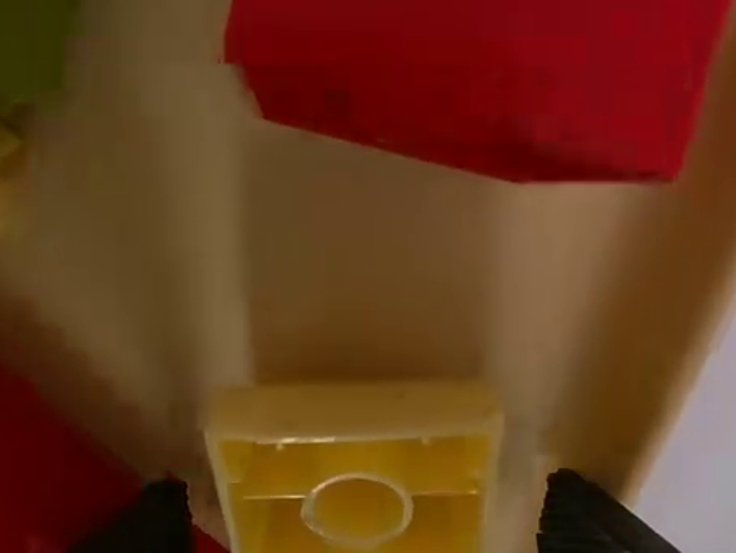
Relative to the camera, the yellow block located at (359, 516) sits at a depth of 92 millimeters.
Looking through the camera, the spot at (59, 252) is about 86 millimeters away.
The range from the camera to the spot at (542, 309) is 89 millimeters.
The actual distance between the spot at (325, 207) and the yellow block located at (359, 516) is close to 45 millimeters.
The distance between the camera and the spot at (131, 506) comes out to 80 millimeters.
